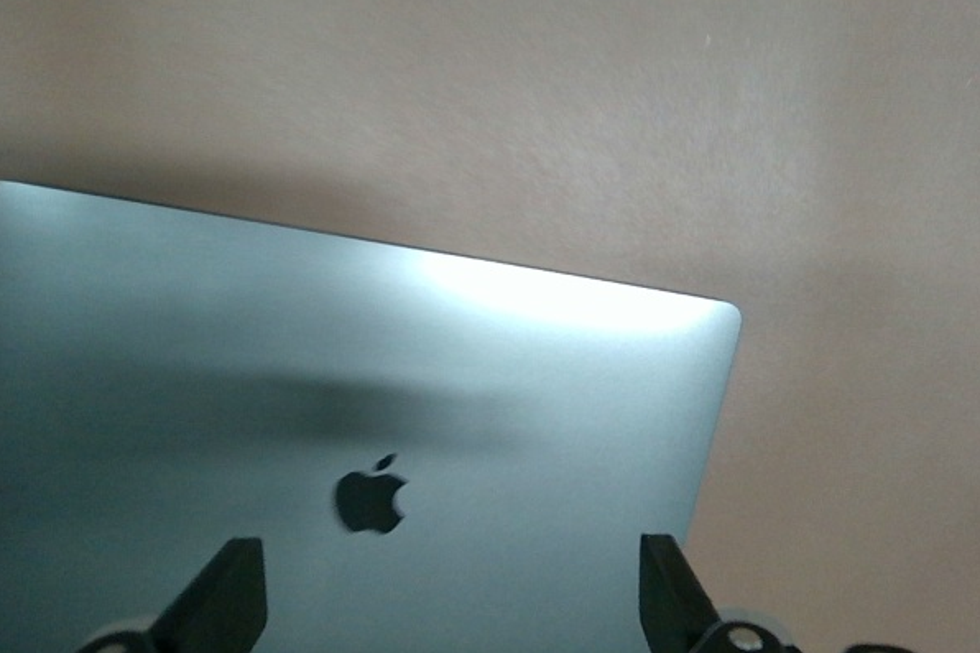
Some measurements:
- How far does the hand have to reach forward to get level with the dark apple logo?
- Roughly 10 centimeters.
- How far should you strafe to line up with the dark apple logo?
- Left 4 centimeters.
